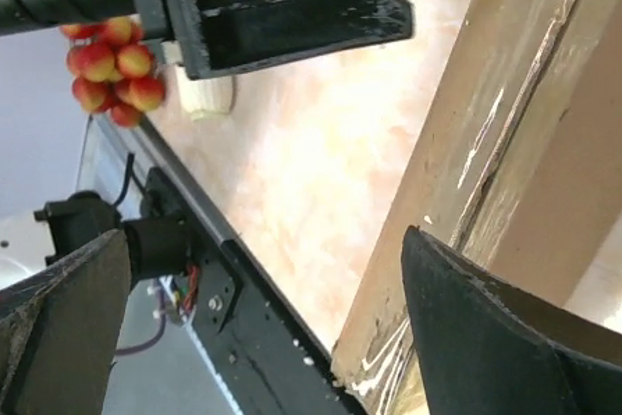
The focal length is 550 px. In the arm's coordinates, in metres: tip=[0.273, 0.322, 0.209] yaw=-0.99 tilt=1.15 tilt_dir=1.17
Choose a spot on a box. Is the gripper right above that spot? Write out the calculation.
Box: pixel (592, 36)
Going straight down, the gripper lands at: (571, 206)
Error right in the image ~ 0.049 m
Error up in the image ~ 0.061 m
Image right, in the arm's axes = (cos(yaw), sin(yaw)) = (cos(-0.99), sin(-0.99)) = (0.549, -0.836)
Image up, in the arm's axes = (-sin(yaw), cos(yaw)) = (0.836, 0.549)
Move = error right * image right + error up * image up = 0.049 * (0.549, -0.836) + 0.061 * (0.836, 0.549) = (0.078, -0.007) m
New position = tip + move = (0.273, 0.322) + (0.078, -0.007) = (0.351, 0.315) m
Distance to move = sqrt(0.078**2 + (-0.007)**2) = 0.078 m
Lined up (within 0.02 m)? 0.078 >= 0.02, so no
